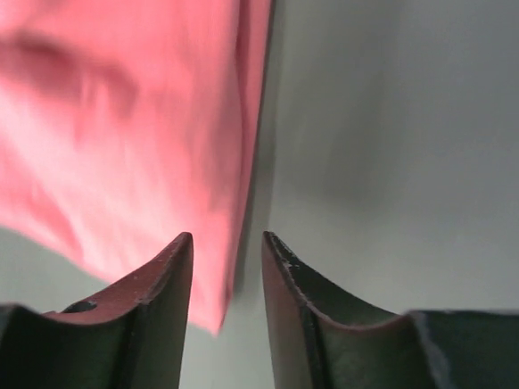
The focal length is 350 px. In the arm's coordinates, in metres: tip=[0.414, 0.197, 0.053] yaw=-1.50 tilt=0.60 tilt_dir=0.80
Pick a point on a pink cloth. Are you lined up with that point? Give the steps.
Pink cloth: at (105, 87)
Spot straight below the gripper: (250, 208)
Gap right in the picture ≈ -0.069 m
Gap up in the picture ≈ 0.054 m
Picture right, in the arm's axes = (cos(yaw), sin(yaw)) = (cos(-1.50), sin(-1.50)) = (0.071, -0.997)
Picture up, in the arm's axes = (-sin(yaw), cos(yaw)) = (0.997, 0.071)
Move = gap right * picture right + gap up * picture up = -0.069 * (0.071, -0.997) + 0.054 * (0.997, 0.071) = (0.049, 0.073) m
Goal = tip + move = (0.414, 0.197) + (0.049, 0.073) = (0.463, 0.270) m
Length of the move = sqrt(0.049^2 + 0.073^2) = 0.088 m
Lined up (within 0.02 m)? 0.088 >= 0.02, so no
